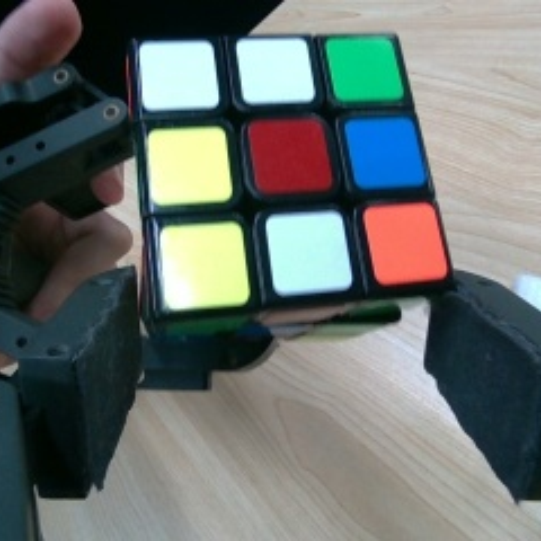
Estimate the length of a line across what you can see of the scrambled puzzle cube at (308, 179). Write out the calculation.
Real size ~ 6.2 cm
Opposite edges: (140, 191), (430, 172)
Size in the image = sqrt((430 - 140)**2 + (191 - 172)**2) = 291 px
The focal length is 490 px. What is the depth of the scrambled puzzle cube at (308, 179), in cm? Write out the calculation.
Depth = focal length * real size / size in the image = 490 * 6.2 / 291 = 10.4 cm
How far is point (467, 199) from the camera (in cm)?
23.8
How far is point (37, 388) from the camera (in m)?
0.067
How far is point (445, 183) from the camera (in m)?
0.250
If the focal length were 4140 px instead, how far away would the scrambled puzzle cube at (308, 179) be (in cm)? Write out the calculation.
Depth = focal length * real size / size in the image = 4140 * 6.2 / 291 = 88.2 cm
